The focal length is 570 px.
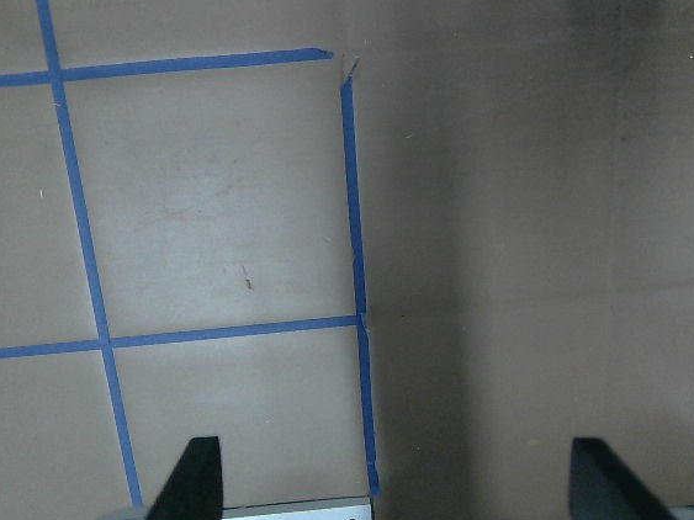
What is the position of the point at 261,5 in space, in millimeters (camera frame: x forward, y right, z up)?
(472, -70, 209)

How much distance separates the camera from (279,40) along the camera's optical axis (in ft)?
1.57

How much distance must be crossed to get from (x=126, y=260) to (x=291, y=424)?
222 millimetres

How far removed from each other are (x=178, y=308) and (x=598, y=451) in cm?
44.6

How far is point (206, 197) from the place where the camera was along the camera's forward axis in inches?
19.85

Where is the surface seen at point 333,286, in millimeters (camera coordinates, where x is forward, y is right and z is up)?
(530, -13, -25)

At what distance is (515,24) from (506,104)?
0.214 feet

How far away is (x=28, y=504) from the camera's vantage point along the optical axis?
0.56 meters

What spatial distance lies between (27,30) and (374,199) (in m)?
0.32

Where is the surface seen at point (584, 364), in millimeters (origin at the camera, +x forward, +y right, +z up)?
(564, 233, -102)

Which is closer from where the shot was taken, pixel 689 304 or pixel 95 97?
pixel 95 97

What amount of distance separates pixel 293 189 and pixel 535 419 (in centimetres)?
33.1

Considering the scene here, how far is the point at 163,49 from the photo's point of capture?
1.555 feet

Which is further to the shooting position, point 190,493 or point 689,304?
point 689,304

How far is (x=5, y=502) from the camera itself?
559mm

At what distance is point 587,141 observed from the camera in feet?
1.69

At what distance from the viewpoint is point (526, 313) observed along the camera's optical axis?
548mm

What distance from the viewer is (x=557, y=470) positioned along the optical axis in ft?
1.93

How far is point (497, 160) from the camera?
0.51 m

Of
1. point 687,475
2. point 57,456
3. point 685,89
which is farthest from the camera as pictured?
point 687,475

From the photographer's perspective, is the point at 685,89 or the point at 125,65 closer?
the point at 125,65

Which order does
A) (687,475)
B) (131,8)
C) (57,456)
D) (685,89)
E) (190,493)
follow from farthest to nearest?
1. (687,475)
2. (57,456)
3. (685,89)
4. (131,8)
5. (190,493)

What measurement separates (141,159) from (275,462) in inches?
12.51
